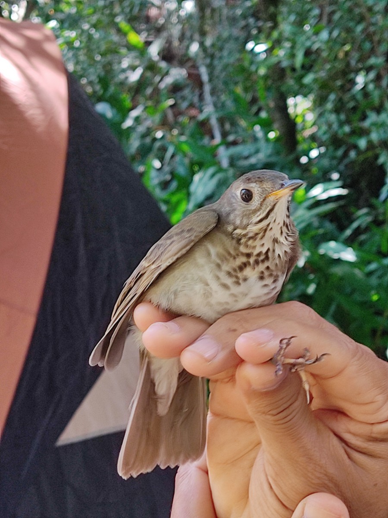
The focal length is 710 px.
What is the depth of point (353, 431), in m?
0.311
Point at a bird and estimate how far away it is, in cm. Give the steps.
Pixel: (204, 289)
Opposite edges: (120, 474), (267, 169)
Size in the image = sqrt((267 - 120)^2 + (474 - 169)^2) = 339 px
Physical size ≈ 15.8 cm
Distance = focal length * physical size / size in the image = 710 * 15.8 / 339 = 33.1 cm
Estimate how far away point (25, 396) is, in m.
0.446
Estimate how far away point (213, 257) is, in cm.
32.4
